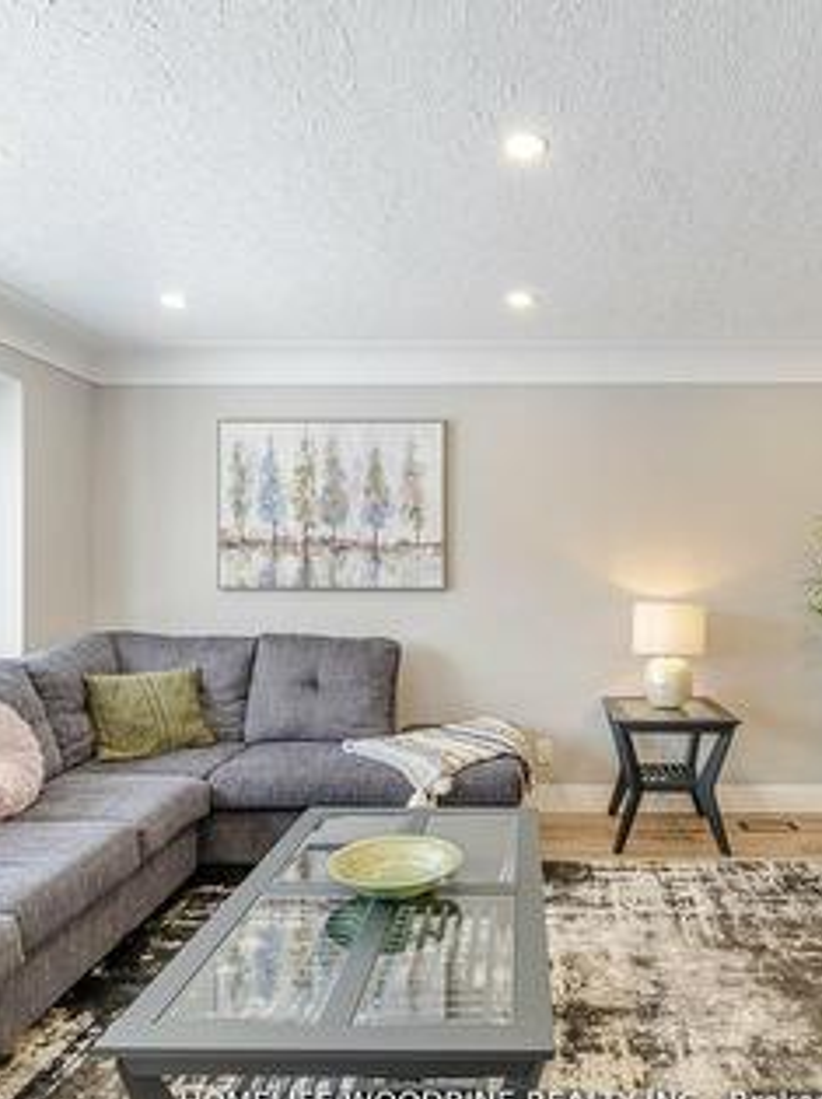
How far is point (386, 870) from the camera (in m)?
1.974
